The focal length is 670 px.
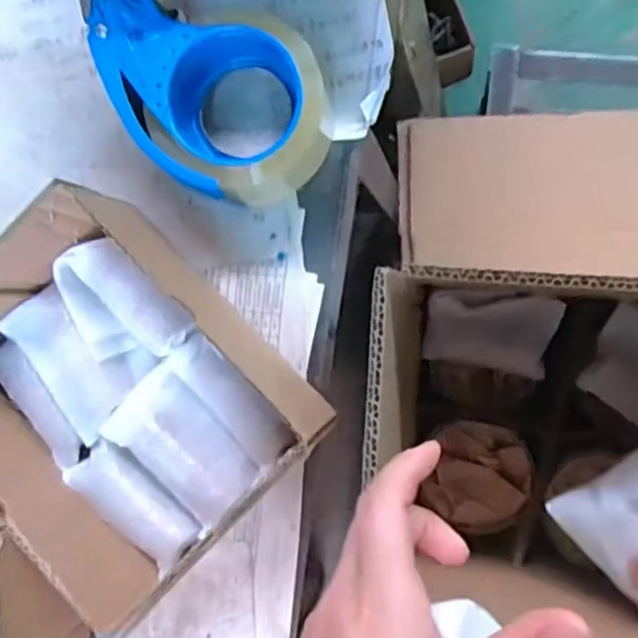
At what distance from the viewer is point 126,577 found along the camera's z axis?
39.9cm

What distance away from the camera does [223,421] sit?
1.380 feet

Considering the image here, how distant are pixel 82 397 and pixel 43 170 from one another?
0.517 feet

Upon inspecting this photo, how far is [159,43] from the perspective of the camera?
0.39 metres

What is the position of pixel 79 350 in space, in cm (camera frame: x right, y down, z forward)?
(-14.6, 1.9, 42.7)

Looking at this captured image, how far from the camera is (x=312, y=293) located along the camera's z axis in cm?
43.3

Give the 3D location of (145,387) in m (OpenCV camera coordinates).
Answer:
(-0.104, 0.041, 0.421)

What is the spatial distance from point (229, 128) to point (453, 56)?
1.845ft

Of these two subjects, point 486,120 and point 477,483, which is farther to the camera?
point 486,120

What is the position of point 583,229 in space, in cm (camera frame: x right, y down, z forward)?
(25.2, -8.5, 62.2)

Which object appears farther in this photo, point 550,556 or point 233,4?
point 550,556

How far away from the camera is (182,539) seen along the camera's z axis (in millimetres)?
424

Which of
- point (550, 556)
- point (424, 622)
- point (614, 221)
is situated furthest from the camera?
point (614, 221)

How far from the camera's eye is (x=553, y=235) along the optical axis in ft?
2.06

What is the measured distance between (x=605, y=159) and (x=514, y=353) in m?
0.23

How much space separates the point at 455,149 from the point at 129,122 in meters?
0.34

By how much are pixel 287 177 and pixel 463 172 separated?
267 millimetres

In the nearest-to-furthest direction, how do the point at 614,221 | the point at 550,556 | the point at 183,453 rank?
the point at 183,453 < the point at 550,556 < the point at 614,221

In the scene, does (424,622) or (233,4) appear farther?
(233,4)

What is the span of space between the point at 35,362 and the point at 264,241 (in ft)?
0.52

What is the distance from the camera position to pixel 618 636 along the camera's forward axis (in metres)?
0.42

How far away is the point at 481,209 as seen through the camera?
2.082 ft

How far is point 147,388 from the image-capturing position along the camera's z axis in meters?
0.42
